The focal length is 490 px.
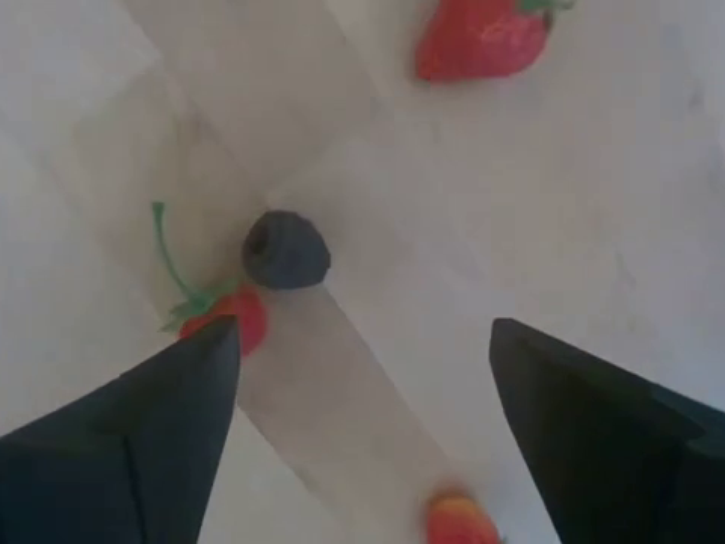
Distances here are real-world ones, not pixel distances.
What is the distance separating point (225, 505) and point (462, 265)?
4.55 inches

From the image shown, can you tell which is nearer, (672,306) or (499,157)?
(499,157)

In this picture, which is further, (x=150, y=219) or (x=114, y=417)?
(x=150, y=219)

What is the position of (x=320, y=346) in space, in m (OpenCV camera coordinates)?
(-0.014, 0.024, 0.161)

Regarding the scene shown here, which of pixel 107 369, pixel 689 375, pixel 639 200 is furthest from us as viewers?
pixel 689 375

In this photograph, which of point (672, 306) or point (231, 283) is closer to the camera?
point (231, 283)

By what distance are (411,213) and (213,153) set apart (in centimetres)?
6.4

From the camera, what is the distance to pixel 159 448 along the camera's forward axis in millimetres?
70

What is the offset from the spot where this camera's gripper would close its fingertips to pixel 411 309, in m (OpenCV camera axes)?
(0.015, -0.006, 0.056)

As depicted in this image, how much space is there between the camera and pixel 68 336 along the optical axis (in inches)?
5.61

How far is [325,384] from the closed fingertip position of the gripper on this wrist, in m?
0.060

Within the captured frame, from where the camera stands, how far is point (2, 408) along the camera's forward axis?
143 millimetres

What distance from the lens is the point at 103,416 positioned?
6.5 centimetres

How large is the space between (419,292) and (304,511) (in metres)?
0.088

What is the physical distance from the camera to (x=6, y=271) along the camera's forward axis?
0.134 m

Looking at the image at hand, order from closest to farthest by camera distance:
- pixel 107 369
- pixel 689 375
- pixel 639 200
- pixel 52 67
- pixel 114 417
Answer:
1. pixel 114 417
2. pixel 52 67
3. pixel 107 369
4. pixel 639 200
5. pixel 689 375

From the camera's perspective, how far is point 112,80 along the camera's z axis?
131 mm

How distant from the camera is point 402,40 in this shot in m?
0.146

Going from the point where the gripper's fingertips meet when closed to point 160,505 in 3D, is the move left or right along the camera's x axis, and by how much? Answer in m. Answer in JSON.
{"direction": "left", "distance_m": 0.031}

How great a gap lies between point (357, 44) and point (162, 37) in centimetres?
5.5

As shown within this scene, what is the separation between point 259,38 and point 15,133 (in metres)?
0.072

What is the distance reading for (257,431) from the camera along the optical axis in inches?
6.43

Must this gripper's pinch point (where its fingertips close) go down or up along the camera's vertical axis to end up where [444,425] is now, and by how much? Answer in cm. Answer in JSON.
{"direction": "down", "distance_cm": 3.6}

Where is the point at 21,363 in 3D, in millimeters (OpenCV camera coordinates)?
(-104, 28, 141)

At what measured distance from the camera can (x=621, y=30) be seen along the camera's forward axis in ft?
0.529

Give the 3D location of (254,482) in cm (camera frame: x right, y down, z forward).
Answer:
(-3.7, 7.3, 16.7)

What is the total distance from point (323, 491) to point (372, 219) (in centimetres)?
9.7
